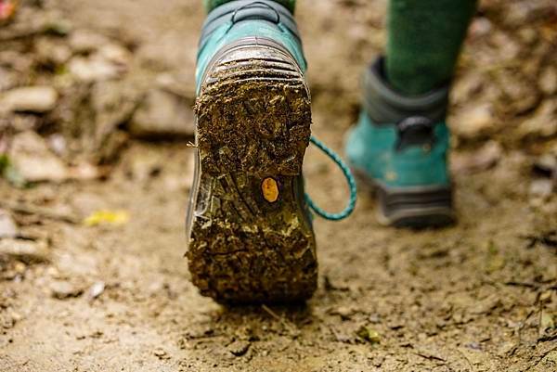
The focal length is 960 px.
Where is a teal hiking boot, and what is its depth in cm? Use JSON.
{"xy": [403, 153], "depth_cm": 101.3}
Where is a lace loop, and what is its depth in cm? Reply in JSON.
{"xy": [348, 181], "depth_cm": 84.5}
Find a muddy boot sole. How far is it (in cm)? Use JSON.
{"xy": [252, 179], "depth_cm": 76.4}
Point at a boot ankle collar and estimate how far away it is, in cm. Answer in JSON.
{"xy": [397, 101], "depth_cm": 100.7}
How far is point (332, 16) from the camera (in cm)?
128.2
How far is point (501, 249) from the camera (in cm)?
93.3
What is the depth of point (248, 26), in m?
0.769
